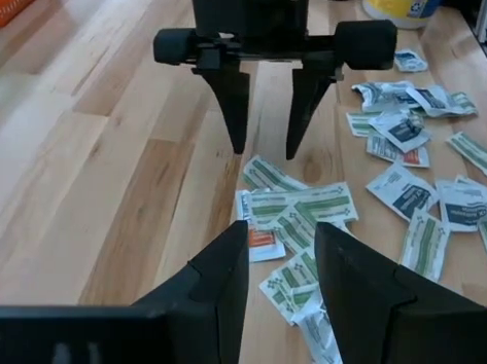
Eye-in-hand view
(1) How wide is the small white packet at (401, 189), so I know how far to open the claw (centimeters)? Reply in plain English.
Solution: The real-world width of the small white packet at (401, 189) is close to 5.0 centimeters.
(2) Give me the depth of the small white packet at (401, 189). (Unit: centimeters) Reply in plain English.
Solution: From the lens, the small white packet at (401, 189) is about 29.7 centimeters away.
